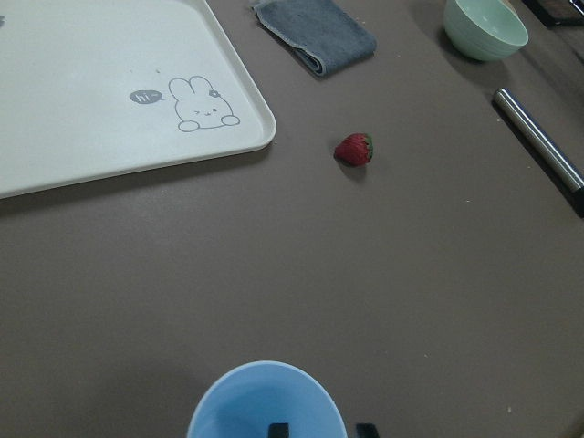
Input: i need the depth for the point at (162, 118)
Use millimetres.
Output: The camera sees the point at (162, 118) at a depth of 365 millimetres.
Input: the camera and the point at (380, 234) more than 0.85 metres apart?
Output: no
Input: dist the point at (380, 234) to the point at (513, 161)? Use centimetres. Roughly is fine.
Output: The segment joining the point at (380, 234) and the point at (513, 161) has a length of 26 centimetres.
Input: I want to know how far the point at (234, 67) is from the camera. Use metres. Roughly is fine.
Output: From the viewpoint of this photo, the point at (234, 67) is 0.43 metres away.
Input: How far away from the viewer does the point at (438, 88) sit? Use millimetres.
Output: From the viewpoint of this photo, the point at (438, 88) is 563 millimetres away.
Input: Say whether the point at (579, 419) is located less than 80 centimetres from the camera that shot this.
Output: yes
